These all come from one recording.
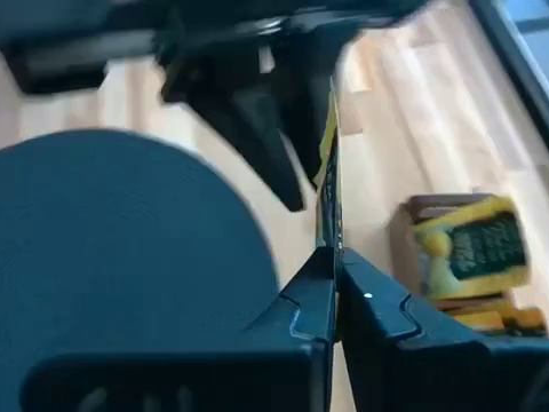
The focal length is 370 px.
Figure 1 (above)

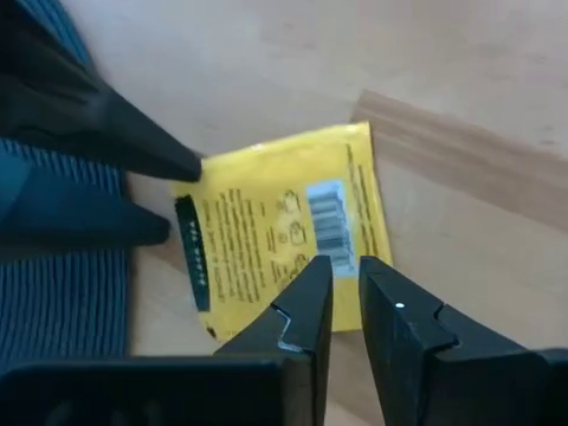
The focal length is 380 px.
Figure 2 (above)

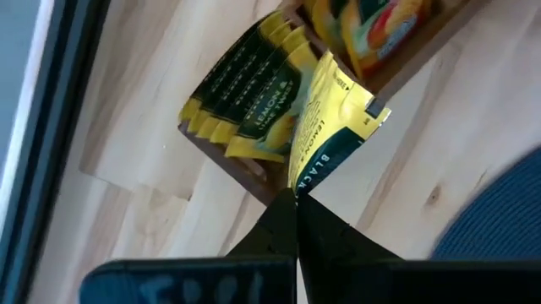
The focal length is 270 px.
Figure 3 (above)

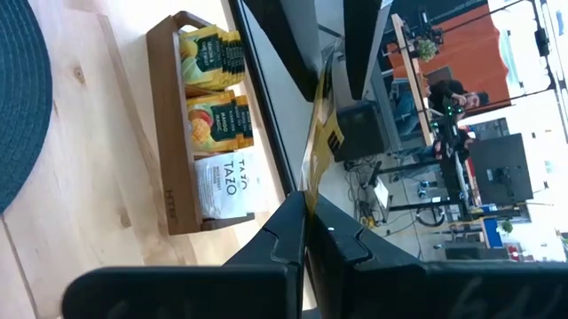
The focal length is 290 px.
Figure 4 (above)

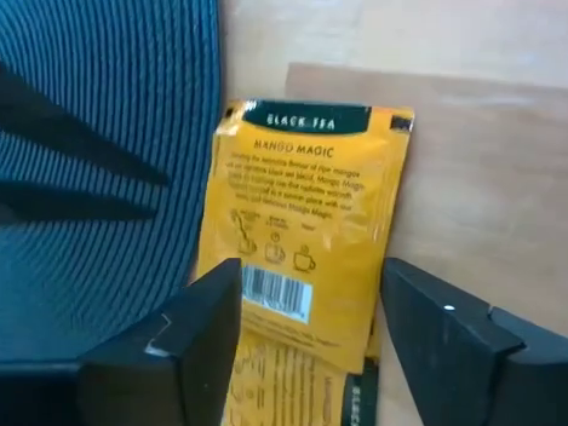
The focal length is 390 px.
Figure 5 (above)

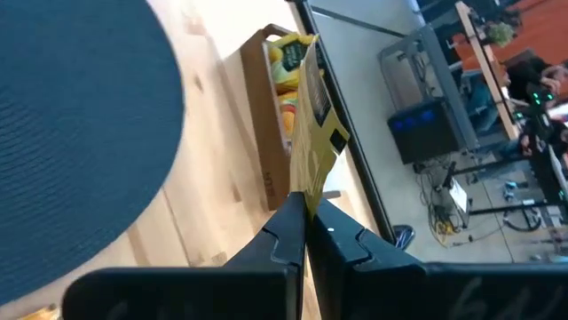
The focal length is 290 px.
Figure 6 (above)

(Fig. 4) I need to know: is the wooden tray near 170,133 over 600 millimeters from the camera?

No

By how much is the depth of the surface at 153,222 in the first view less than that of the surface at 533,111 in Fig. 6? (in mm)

2245 millimeters

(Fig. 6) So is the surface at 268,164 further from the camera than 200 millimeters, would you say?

Yes

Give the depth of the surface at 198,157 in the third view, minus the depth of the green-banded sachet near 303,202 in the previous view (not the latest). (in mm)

91 millimeters

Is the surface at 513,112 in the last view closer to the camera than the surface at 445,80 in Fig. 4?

Yes

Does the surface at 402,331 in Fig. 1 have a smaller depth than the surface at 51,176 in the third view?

Yes

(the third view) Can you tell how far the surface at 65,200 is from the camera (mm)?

About 213 millimeters

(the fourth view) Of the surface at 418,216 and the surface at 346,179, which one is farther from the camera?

The surface at 418,216

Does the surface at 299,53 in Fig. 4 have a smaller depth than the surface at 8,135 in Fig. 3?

Yes

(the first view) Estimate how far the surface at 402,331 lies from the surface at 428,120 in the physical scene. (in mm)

About 371 millimeters

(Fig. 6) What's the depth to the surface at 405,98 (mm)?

About 3063 millimeters

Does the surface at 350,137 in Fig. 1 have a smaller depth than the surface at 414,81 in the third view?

No

